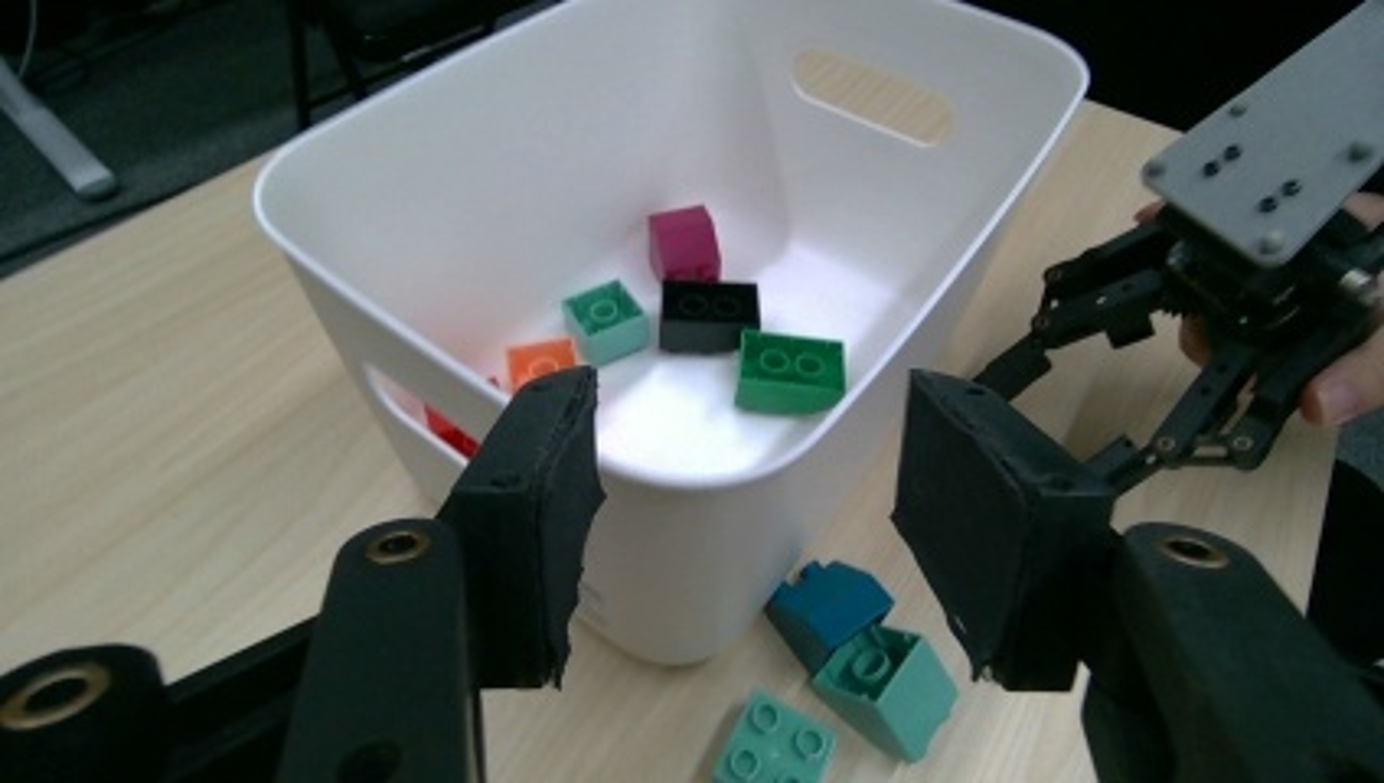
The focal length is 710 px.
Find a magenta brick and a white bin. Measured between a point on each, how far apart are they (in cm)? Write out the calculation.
Magenta brick: at (683, 252), depth ≈ 36.6 cm
White bin: at (455, 207), depth ≈ 27.2 cm
Gap in the image plane ≈ 8.7 cm
Depth gap = 36.6 − 27.2 = 9.4 cm
Distance = √(gap in the image plane² + depth gap²) = √(8.7² + 9.4²) = 12.8 cm
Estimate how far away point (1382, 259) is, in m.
0.21
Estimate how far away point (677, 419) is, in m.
0.33
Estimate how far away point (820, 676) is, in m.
0.26
